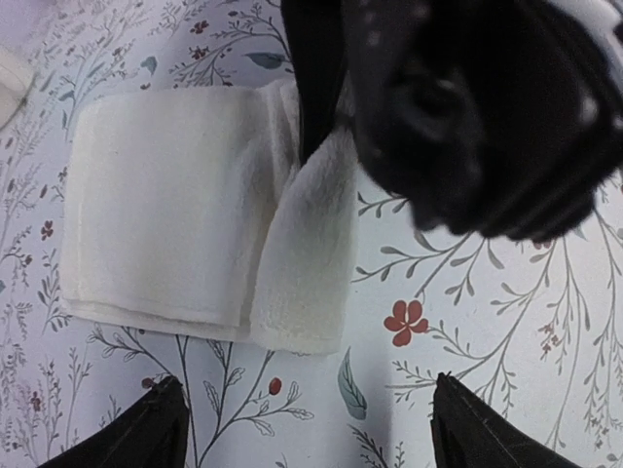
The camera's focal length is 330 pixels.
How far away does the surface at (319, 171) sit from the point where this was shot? About 5 in.
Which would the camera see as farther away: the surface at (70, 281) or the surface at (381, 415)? The surface at (70, 281).
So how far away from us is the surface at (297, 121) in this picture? About 7 in.
